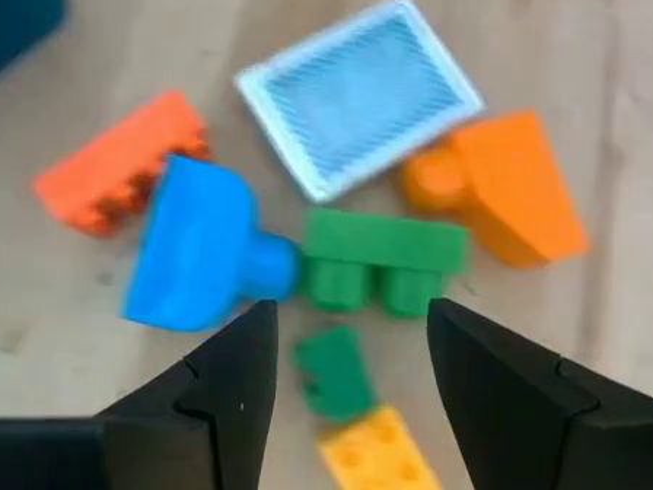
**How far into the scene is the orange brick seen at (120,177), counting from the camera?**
approx. 17.5 cm

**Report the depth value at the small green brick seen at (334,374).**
approx. 16.8 cm

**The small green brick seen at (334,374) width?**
approx. 2.5 cm

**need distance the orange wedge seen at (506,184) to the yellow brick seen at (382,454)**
approx. 11.5 cm

